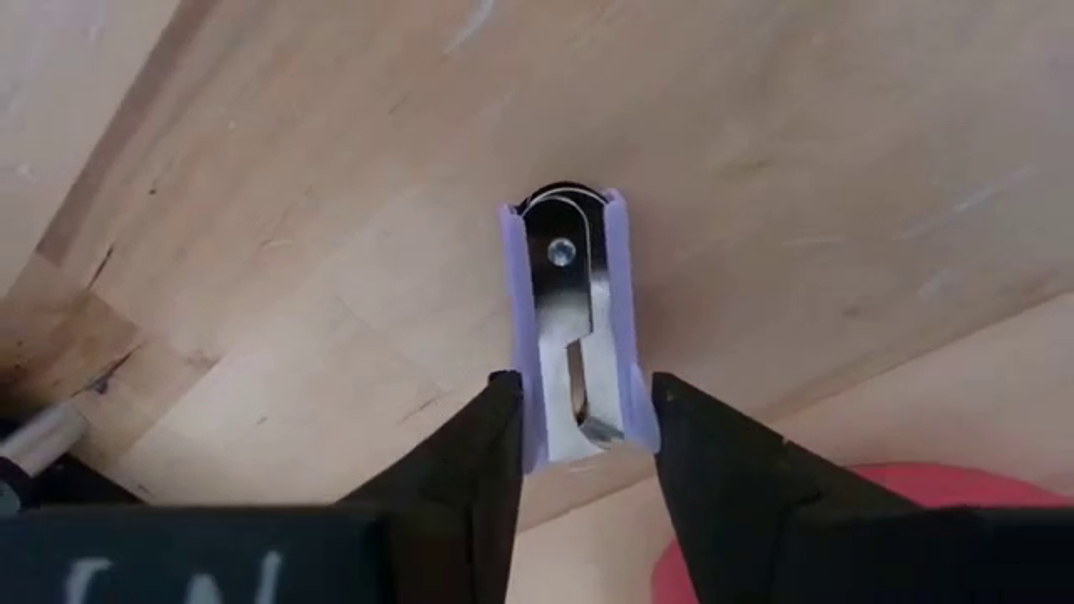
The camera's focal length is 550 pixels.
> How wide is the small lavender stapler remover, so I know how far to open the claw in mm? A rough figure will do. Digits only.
24
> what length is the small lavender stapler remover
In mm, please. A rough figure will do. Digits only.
55
